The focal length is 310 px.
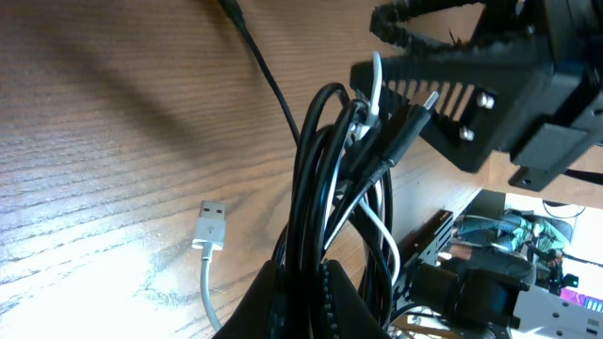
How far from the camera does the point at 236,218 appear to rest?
244 millimetres

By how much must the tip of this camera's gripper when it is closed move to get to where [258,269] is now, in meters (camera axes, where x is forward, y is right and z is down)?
(0.175, -0.039, 0.054)

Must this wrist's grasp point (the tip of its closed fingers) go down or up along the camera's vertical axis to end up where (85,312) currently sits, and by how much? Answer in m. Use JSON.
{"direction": "down", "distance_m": 0.048}

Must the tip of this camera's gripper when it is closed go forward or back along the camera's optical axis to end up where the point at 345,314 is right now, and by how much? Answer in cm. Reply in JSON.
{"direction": "back", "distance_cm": 3.3}

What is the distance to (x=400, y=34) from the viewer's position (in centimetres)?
18.1

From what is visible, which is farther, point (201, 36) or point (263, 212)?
point (263, 212)

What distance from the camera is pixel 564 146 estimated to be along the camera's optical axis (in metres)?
0.12

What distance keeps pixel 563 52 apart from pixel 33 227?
24.0 cm

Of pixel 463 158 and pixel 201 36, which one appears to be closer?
pixel 463 158

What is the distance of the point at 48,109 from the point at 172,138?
0.207 feet

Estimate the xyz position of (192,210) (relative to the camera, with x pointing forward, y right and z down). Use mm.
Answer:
(214, -78, 28)

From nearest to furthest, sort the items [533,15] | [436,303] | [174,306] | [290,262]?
[290,262] < [533,15] < [174,306] < [436,303]

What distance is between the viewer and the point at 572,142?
117 mm

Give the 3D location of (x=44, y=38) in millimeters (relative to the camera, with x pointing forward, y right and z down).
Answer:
(142, -121, -62)

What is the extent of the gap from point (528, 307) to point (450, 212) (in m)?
0.28

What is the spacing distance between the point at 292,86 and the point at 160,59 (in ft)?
0.37

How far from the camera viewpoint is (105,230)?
0.575 ft

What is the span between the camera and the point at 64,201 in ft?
0.52

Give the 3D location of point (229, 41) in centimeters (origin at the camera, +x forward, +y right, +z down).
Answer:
(21.2, -5.2, -8.9)

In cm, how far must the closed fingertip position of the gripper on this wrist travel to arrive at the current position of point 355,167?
4.0

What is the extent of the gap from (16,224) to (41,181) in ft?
0.07

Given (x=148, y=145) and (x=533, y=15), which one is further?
(x=148, y=145)

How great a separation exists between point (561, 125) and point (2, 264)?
0.823 feet

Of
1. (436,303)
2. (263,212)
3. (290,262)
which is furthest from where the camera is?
(436,303)

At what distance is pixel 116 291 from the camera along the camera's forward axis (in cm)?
18.5

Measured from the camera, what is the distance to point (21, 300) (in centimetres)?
15.3

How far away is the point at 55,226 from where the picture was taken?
157 mm
